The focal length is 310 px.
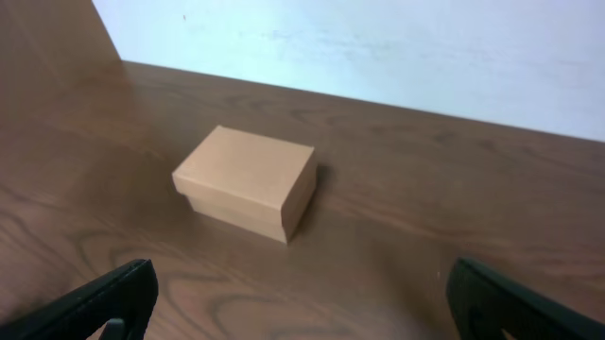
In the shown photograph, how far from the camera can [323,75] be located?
0.778m

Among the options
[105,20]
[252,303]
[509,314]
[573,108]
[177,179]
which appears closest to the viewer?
[509,314]

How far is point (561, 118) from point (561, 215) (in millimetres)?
238

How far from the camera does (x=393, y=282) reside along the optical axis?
0.448 m

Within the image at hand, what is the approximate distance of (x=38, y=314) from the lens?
6.1 centimetres

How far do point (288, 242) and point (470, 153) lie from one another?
41.2cm

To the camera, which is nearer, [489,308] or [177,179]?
[489,308]

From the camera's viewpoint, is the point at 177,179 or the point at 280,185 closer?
the point at 280,185

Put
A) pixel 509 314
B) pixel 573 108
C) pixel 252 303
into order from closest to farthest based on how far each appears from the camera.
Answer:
pixel 509 314, pixel 252 303, pixel 573 108

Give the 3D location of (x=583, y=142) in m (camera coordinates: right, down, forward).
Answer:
(0.582, -0.054, 0.622)

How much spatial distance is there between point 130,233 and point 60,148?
0.367 m

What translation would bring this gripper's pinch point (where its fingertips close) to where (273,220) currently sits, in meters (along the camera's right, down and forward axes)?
(-0.039, 0.044, 0.370)

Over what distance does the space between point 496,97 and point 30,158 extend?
3.458 feet

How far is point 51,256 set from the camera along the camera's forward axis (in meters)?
0.520

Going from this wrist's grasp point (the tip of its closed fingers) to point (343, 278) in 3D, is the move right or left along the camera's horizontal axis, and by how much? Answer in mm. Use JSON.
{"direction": "right", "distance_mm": 66}

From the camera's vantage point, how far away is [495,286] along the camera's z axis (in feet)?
0.235

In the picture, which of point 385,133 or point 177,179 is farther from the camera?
point 385,133

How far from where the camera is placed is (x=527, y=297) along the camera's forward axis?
0.065 meters

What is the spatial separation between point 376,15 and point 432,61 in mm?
153

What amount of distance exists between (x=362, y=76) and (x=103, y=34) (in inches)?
33.26

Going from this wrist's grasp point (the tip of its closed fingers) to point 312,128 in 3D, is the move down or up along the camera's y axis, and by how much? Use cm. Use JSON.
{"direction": "up", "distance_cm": 12.7}

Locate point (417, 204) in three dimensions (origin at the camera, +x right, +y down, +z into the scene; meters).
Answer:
(0.209, 0.063, 0.543)

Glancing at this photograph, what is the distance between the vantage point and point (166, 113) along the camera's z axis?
0.797 m

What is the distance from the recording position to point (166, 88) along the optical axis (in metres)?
0.889

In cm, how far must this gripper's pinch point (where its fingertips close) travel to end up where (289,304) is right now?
37.7

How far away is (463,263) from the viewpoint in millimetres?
86

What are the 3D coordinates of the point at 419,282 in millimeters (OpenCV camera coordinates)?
(174, 167, 445)
